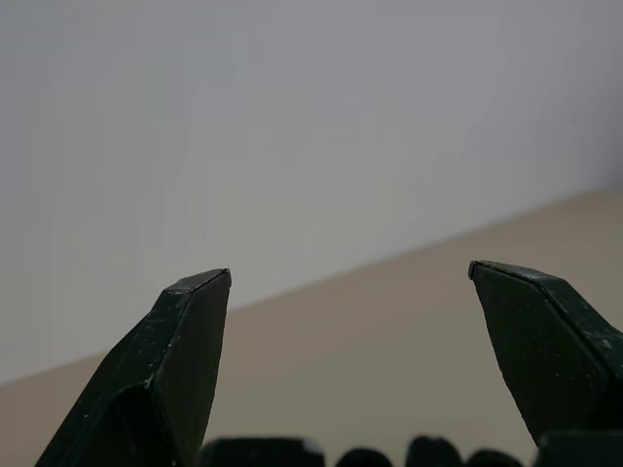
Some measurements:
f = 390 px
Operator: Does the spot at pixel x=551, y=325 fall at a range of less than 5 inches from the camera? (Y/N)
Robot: Y
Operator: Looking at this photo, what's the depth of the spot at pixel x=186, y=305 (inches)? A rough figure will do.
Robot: 3 inches
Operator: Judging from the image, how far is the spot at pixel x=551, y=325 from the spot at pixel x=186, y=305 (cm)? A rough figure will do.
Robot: 7 centimeters
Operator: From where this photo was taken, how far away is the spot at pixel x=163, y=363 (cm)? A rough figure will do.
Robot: 6 centimeters
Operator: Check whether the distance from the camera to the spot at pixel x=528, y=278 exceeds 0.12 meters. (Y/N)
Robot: N
